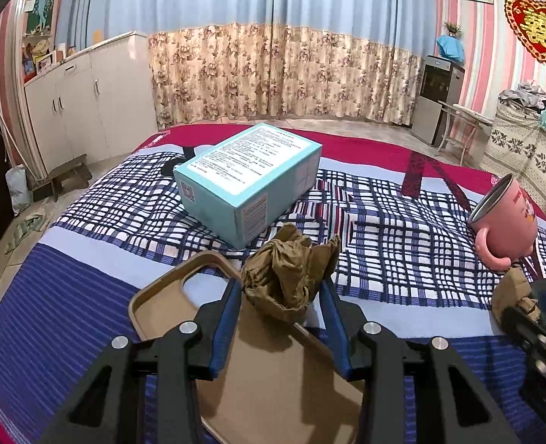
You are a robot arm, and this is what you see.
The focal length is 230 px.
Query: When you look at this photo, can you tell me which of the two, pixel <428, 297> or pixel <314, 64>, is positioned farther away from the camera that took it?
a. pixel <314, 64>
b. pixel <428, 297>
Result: a. pixel <314, 64>
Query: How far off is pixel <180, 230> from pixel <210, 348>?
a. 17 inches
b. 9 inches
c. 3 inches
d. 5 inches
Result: d. 5 inches
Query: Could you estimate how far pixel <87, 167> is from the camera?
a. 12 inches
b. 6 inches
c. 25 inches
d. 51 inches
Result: d. 51 inches
